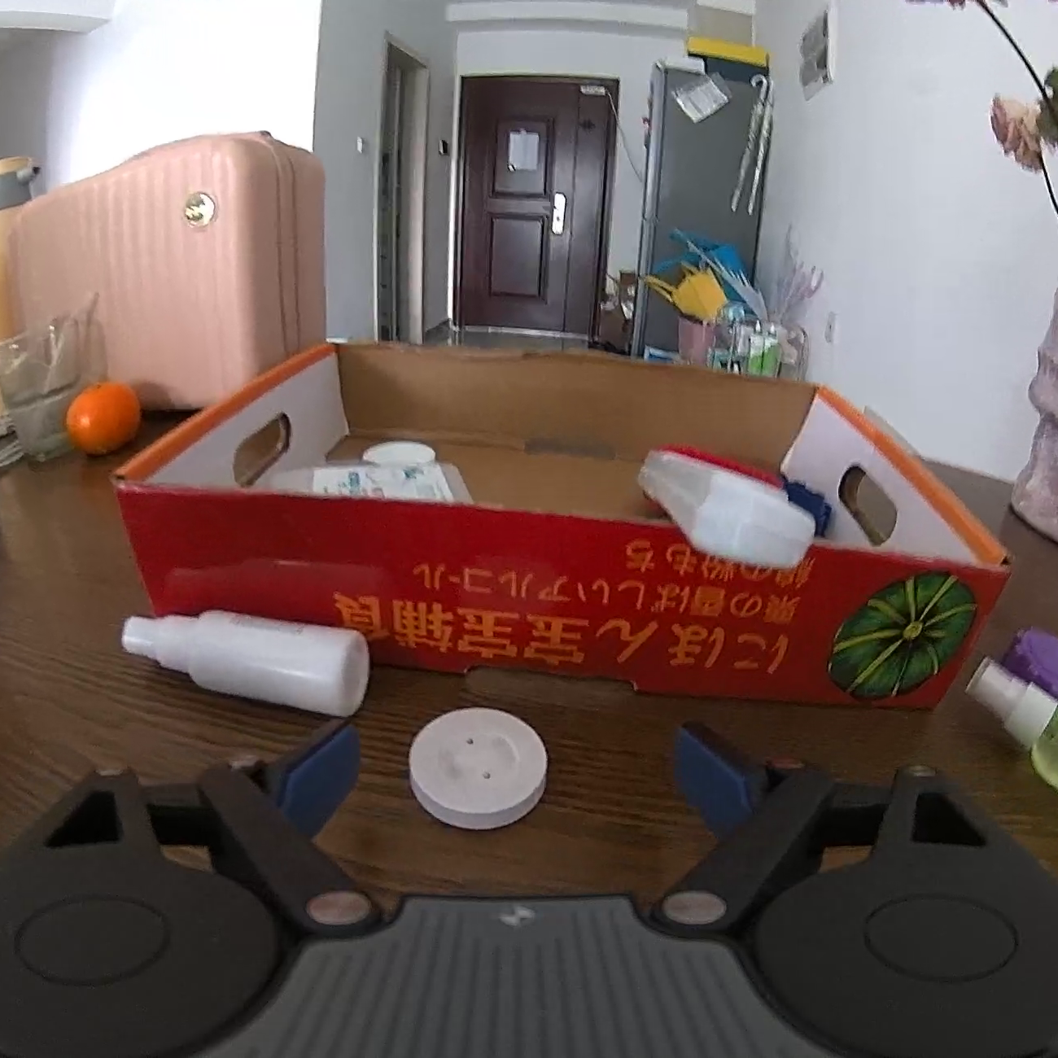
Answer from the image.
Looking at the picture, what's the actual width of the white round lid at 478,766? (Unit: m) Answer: 0.040 meters
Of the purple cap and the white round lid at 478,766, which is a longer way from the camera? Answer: The purple cap
